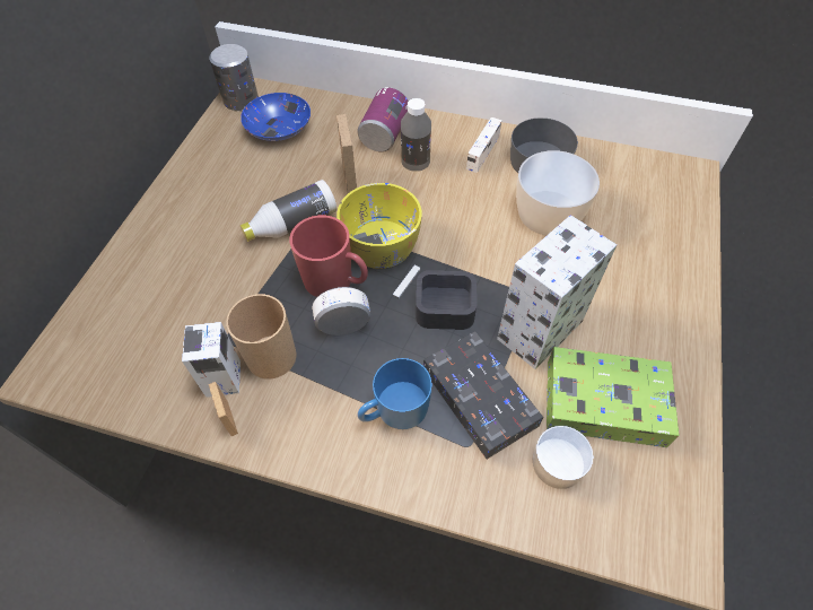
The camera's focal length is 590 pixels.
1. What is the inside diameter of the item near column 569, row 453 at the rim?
about 7.0 cm
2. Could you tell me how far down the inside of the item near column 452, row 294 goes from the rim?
about 3.5 cm
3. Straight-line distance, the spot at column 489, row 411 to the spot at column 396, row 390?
about 13.9 cm
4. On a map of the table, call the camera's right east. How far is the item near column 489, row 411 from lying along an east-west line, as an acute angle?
about 59°
